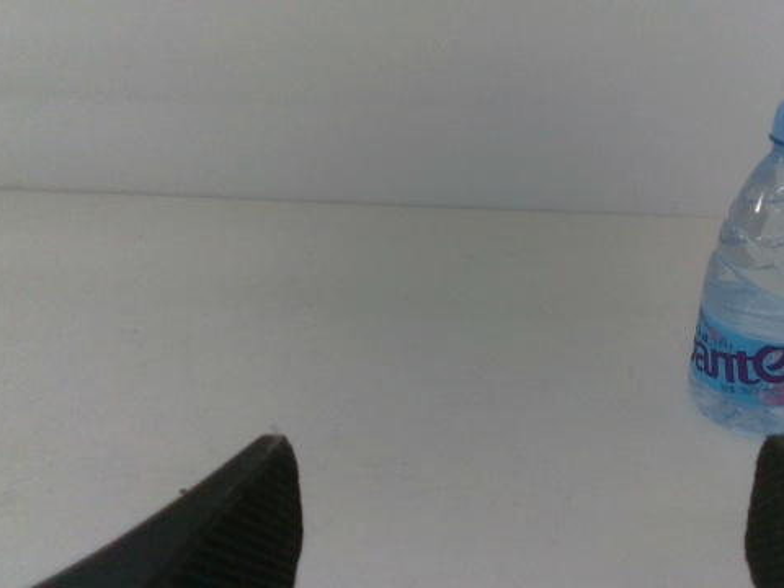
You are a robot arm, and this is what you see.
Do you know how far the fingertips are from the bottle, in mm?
266 mm
